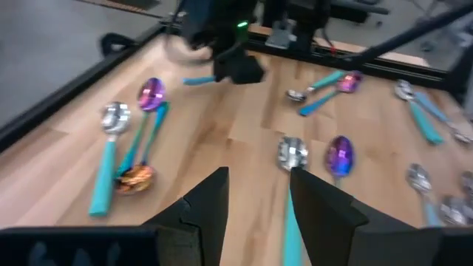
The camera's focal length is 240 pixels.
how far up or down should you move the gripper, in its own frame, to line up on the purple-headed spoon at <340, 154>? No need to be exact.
down: 9 centimeters
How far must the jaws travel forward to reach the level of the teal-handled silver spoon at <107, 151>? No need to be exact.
20 centimeters
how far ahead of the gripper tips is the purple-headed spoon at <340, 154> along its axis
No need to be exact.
23 centimeters
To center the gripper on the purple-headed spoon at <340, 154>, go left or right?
right
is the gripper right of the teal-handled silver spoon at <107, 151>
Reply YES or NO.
YES
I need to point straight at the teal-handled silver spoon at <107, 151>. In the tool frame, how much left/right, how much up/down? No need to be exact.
left: 19 centimeters; down: 7 centimeters
